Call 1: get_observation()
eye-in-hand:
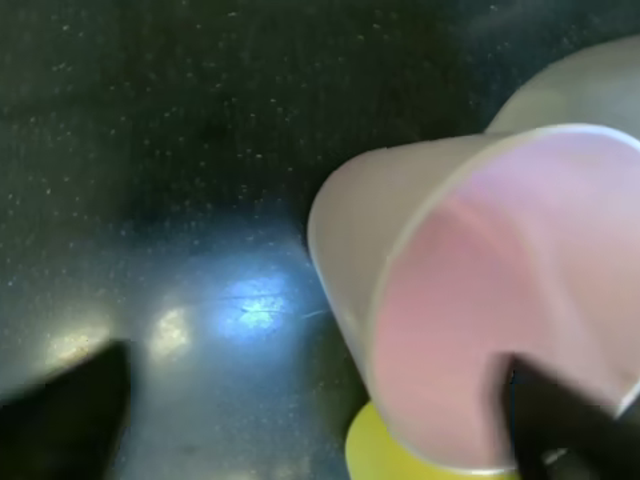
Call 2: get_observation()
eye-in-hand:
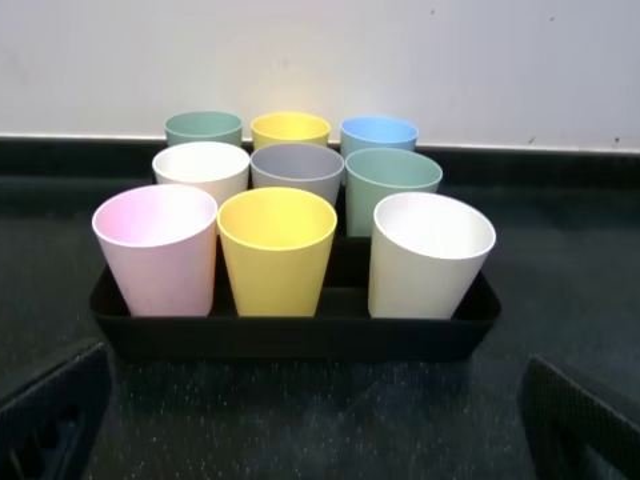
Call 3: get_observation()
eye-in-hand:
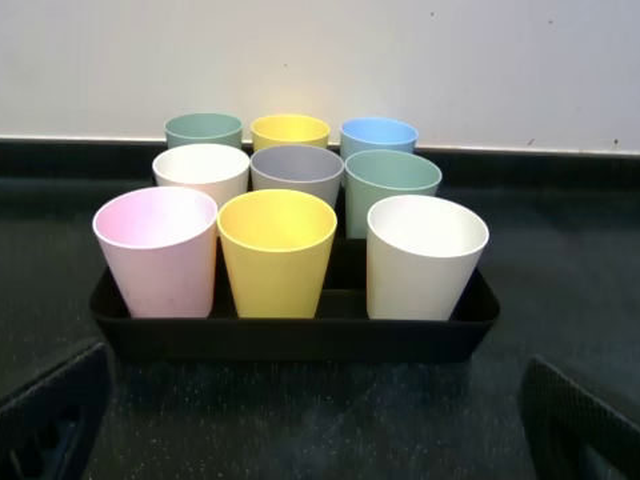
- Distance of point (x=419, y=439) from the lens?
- 24.7 cm
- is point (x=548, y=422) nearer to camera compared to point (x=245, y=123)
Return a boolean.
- True
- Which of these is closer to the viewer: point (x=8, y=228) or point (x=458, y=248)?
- Point (x=458, y=248)
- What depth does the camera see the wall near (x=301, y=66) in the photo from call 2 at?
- 44.0 cm
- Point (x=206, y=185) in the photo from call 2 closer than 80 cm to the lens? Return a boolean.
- True
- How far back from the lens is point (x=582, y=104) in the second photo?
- 49.2 cm
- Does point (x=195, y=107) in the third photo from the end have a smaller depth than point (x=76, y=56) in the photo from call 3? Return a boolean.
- True
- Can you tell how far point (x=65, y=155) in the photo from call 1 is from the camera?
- 12.8 cm
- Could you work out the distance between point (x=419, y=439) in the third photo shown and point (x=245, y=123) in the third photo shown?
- 35.2 cm
